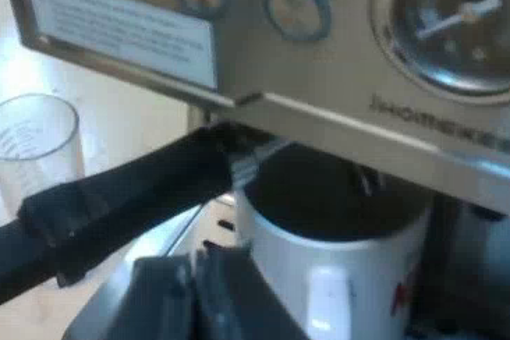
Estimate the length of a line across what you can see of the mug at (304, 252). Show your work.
Actual size ~ 8.1 cm
Endpoints: (238, 229), (411, 291)
Apparent size = sqrt((411 - 238)**2 + (291 - 229)**2) = 184 px
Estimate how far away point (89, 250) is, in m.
0.281
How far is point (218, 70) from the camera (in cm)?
26.0
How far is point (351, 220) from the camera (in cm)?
33.4
